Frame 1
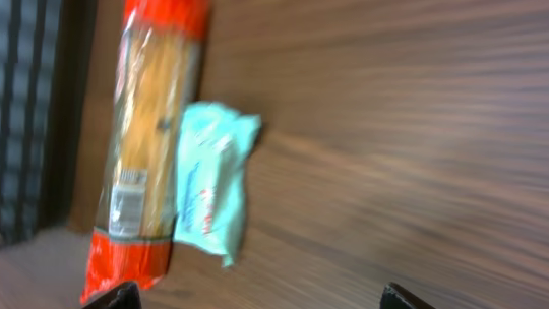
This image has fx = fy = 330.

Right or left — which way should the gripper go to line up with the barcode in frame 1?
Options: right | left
left

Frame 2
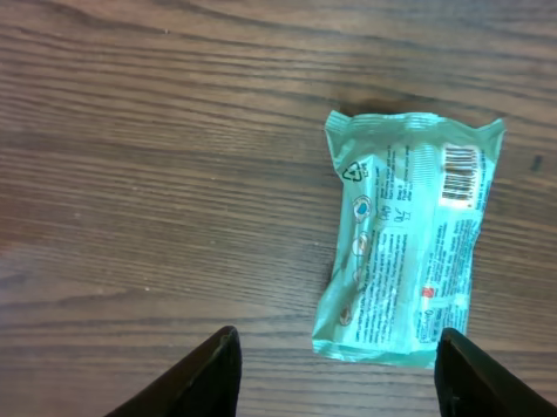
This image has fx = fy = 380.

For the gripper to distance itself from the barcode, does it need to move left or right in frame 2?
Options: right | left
left

